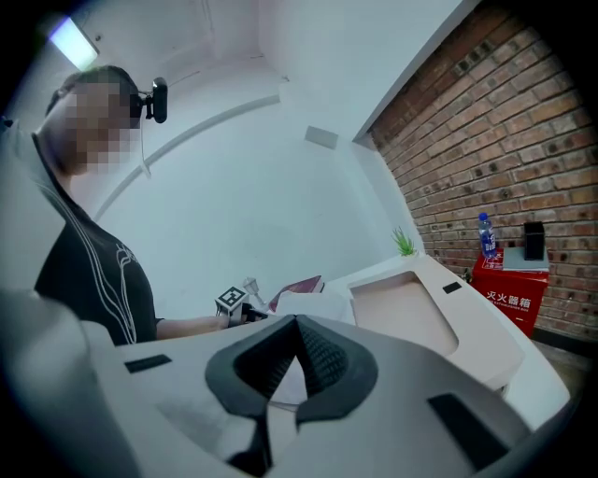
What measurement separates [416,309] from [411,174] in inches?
31.83

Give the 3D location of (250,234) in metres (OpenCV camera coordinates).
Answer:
(-0.296, -0.030, 0.829)

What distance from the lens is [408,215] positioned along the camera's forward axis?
808 mm

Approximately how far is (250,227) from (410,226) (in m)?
1.04

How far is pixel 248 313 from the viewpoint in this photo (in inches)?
11.37

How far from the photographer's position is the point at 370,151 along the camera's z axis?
2.638ft

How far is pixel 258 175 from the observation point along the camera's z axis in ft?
2.79

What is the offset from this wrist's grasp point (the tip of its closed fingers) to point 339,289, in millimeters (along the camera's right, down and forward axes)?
(154, 132, 389)

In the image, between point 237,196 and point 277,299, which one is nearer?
point 277,299

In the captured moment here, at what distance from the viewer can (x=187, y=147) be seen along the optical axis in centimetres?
78.7

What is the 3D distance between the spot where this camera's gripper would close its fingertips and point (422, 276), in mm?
291

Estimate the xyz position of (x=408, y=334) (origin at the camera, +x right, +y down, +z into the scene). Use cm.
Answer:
(19.2, 16.8, 18.4)

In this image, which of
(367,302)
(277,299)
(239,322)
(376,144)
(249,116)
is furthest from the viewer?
(249,116)

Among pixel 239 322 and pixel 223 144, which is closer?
pixel 239 322

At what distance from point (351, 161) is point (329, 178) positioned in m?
0.19

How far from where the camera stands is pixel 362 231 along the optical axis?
3.031ft

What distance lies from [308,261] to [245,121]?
1.14 m

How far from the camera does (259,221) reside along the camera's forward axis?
2.751ft

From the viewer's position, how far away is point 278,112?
0.90 meters

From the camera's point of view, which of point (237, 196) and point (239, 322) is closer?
point (239, 322)

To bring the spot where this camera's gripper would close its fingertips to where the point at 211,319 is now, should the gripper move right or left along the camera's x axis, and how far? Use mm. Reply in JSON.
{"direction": "left", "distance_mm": 199}

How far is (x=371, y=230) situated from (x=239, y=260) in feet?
2.95

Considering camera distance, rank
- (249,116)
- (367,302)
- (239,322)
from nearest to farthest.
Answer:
(239,322), (367,302), (249,116)

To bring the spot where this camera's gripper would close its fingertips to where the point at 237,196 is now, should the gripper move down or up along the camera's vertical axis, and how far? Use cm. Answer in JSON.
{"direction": "up", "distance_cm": 32.6}

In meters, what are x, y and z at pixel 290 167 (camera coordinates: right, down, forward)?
(-0.064, -0.482, 0.881)

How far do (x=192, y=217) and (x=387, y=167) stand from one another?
132.4 cm

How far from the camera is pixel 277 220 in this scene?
85.3 centimetres
